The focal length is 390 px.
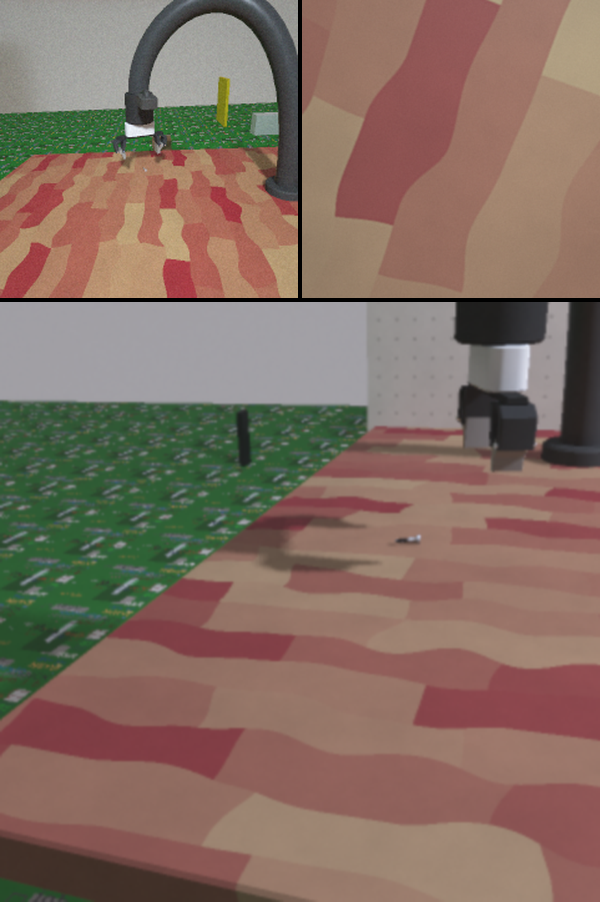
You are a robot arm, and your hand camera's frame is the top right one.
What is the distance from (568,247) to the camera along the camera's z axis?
0.725ft

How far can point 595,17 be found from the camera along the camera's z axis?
0.20 metres

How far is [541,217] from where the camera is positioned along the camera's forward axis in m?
0.22

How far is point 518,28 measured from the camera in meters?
0.21

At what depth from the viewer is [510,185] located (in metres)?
0.22

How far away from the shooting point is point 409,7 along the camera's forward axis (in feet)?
0.70

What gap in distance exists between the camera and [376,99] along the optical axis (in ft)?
0.74
